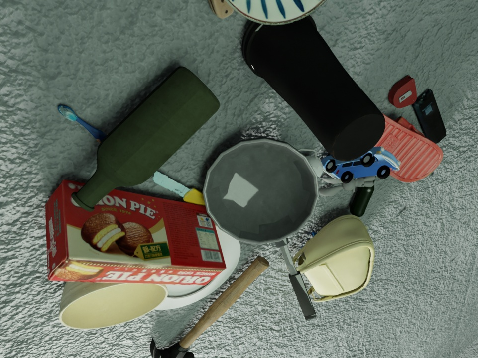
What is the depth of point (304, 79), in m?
0.51
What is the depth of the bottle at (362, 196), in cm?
93.8
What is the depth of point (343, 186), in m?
0.87
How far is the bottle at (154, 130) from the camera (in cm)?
56.2
